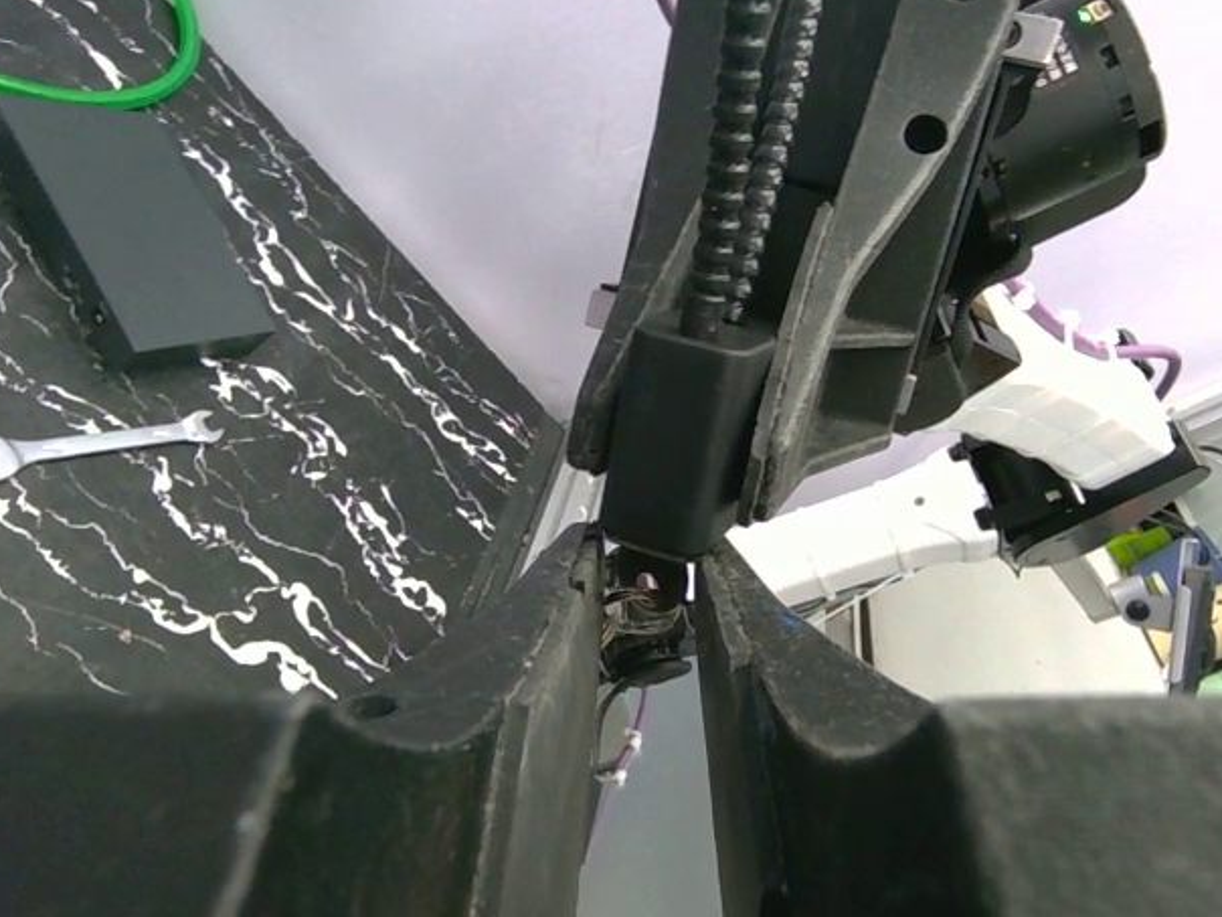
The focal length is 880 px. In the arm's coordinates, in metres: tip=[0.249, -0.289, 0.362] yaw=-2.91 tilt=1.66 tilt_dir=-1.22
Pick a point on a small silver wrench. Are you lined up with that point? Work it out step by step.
Small silver wrench: pixel (9, 452)
Where the gripper would land, going straight down: (643, 543)
Gap right in the image ≈ -0.055 m
Gap up in the image ≈ 0.201 m
Image right, in the arm's axes = (cos(yaw), sin(yaw)) = (cos(-2.91), sin(-2.91)) = (-0.973, -0.230)
Image up, in the arm's axes = (-sin(yaw), cos(yaw)) = (0.230, -0.973)
Move = gap right × image right + gap up × image up = -0.055 × (-0.973, -0.230) + 0.201 × (0.230, -0.973) = (0.100, -0.183) m
Target = tip + move = (0.249, -0.289) + (0.100, -0.183) = (0.349, -0.472) m
Distance to move = √(0.100² + (-0.183)²) = 0.209 m
Lined up (within 0.02 m)? 0.209 ≥ 0.02, so no
